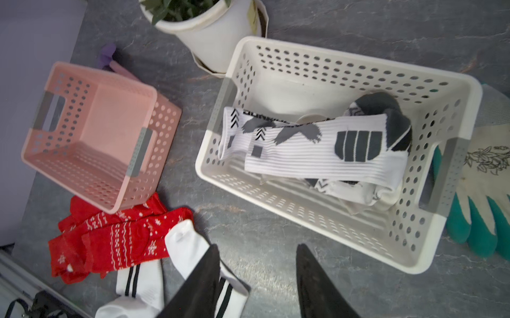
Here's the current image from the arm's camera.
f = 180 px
Query: From the camera's view, to reach the white basket located at column 285, row 81, which way must the white sock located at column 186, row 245 travel horizontally?
Result: Right.
Query: Going by the picture alone, is the white basket located at column 285, row 81 up or down from the white sock? One word.
Result: Up.
Query: If the camera stays put, does the pink basket located at column 103, row 153 need to go right or left to end up horizontally centred?
Result: Right.
Query: In image coordinates, must the pink basket located at column 103, row 153 move up or down to reach the white sock?
Result: Down.
